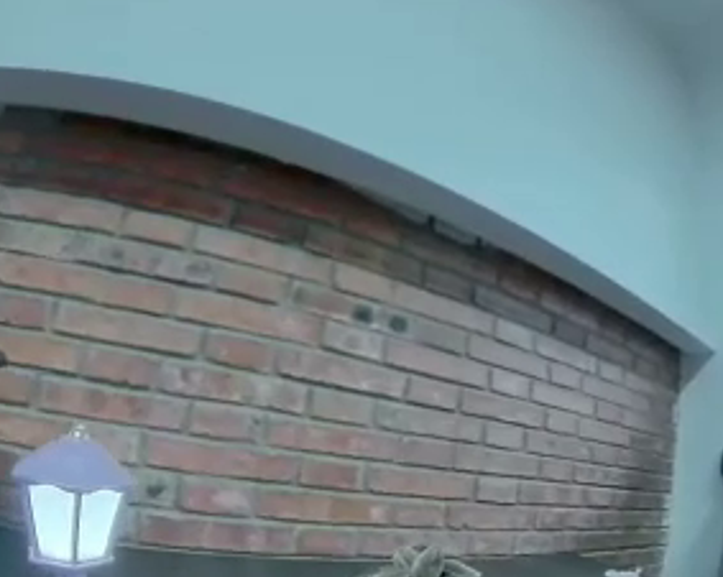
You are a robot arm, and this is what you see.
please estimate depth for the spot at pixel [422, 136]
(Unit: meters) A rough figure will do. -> 0.70 meters
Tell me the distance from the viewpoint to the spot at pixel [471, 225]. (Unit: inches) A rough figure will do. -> 30 inches
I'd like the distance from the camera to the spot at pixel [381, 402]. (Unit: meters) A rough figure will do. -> 0.66 meters
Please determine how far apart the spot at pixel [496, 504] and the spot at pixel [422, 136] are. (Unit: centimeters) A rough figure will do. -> 72 centimeters
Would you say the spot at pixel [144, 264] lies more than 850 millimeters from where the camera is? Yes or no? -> no
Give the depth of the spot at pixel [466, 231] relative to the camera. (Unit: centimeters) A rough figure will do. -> 78 centimeters
